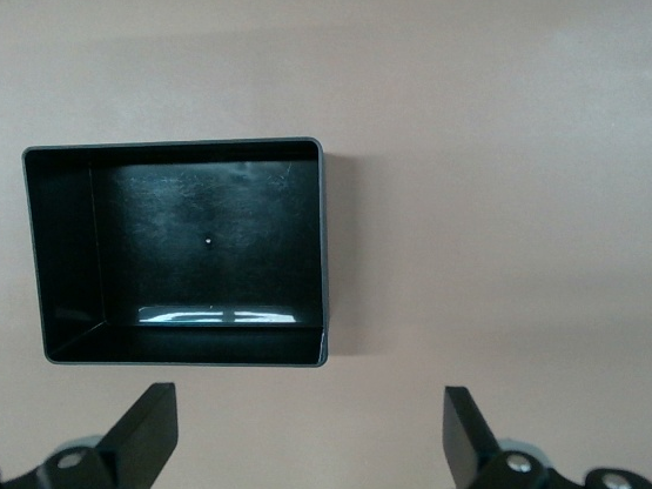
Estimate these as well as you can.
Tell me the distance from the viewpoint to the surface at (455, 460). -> ~5.2 inches.
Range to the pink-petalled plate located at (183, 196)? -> Not visible.
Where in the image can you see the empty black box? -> (177, 252)
